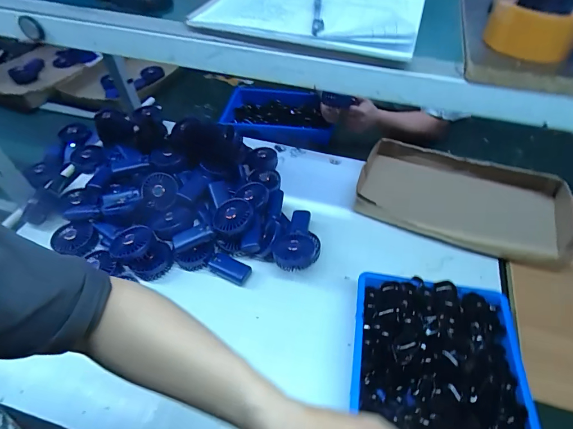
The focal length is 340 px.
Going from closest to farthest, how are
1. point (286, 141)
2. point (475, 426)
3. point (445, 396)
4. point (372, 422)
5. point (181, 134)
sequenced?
point (372, 422)
point (475, 426)
point (445, 396)
point (181, 134)
point (286, 141)

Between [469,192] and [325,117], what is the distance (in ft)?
1.67

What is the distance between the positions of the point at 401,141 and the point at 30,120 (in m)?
1.35

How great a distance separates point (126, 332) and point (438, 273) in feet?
2.34

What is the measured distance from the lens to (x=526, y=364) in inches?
24.39

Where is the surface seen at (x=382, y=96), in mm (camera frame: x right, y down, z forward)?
(125, -154, 435)

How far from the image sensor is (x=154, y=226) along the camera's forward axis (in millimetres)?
791

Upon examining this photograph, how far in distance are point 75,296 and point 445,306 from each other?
0.57 metres

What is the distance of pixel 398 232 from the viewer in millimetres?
869

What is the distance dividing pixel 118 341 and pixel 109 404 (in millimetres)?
375

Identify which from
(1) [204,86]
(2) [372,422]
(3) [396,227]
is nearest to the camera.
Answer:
(2) [372,422]

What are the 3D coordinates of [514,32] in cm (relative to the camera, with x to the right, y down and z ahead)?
(28.0, -22.3, 39.6)

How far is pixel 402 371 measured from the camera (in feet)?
1.97

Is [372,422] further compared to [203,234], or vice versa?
[203,234]

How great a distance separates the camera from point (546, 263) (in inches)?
29.90

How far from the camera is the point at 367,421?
268 millimetres

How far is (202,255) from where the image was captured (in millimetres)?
782

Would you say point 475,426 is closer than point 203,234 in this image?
Yes

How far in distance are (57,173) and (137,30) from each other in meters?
0.72

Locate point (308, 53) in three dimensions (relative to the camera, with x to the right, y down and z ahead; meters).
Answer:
(0.029, -0.201, 0.425)

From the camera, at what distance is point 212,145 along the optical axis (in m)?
0.95

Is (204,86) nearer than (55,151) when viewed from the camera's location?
No

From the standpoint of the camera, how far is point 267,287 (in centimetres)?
77.2
